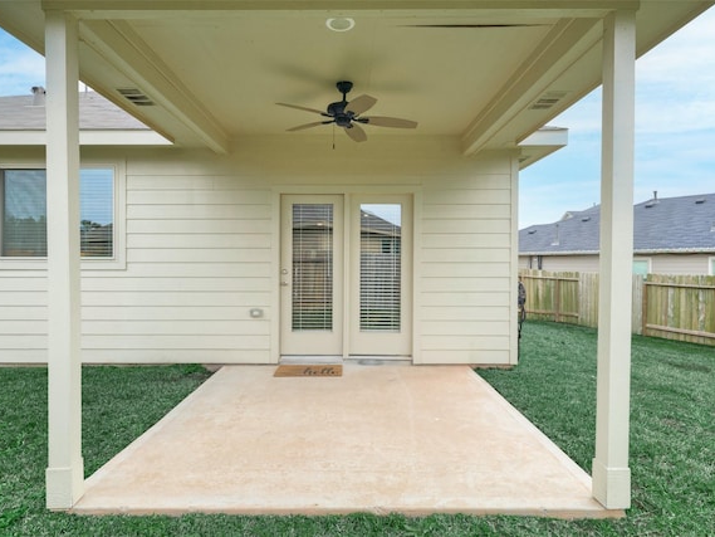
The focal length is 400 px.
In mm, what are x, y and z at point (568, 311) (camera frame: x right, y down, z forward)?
(4174, 847, 8003)

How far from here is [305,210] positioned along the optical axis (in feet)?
15.4

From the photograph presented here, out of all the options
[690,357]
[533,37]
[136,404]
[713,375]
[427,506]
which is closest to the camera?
[427,506]

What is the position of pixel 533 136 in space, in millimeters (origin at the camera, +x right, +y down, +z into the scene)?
(1911, -1436, 4385)

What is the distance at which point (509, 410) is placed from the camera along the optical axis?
3.18 meters

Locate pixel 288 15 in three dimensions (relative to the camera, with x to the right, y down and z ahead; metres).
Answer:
(-0.36, -1.31, 2.06)

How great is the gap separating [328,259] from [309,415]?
207 centimetres

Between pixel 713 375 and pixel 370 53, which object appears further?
pixel 713 375

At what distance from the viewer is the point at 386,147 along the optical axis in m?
4.53

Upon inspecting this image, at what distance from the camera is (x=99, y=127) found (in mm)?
4248

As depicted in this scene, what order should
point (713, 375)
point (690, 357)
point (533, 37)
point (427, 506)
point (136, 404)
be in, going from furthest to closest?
point (690, 357), point (713, 375), point (136, 404), point (533, 37), point (427, 506)

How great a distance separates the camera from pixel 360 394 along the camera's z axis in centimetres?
355

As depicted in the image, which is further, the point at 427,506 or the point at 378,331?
the point at 378,331

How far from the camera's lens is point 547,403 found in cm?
339

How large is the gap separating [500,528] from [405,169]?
11.8ft

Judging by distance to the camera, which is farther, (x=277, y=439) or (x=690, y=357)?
(x=690, y=357)

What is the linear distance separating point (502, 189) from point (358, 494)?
3673 millimetres

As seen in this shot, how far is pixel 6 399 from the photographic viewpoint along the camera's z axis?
3279 millimetres

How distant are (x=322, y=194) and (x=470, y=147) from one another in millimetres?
1704

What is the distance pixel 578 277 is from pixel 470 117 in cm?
526

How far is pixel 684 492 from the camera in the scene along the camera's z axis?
2.08 meters

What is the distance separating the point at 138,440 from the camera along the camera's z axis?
2563mm

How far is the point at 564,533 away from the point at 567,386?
2338 millimetres
